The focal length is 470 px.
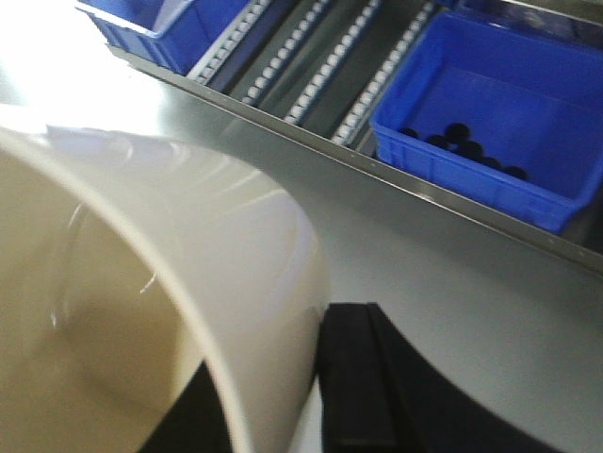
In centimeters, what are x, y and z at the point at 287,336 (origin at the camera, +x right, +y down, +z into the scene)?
(-0.3, 2.4, 9.2)

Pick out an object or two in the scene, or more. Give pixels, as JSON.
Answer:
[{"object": "floor", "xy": [38, 57]}]

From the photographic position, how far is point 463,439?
66 millimetres

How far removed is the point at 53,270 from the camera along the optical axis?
0.170 meters

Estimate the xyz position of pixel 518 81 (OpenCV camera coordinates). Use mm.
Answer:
(515, -310, 1126)

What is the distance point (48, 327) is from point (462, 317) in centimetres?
102.5

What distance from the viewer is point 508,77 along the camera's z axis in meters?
1.135

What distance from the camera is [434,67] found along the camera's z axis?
46.35 inches

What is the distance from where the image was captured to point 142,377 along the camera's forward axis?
173mm

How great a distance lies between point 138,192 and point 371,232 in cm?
111.9

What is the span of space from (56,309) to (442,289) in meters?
1.028

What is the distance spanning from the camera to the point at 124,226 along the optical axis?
0.243ft

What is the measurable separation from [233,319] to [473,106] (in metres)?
1.207

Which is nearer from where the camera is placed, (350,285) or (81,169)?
(81,169)

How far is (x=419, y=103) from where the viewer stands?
47.35 inches

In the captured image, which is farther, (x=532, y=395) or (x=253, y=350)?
(x=532, y=395)

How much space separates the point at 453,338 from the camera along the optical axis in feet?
3.468
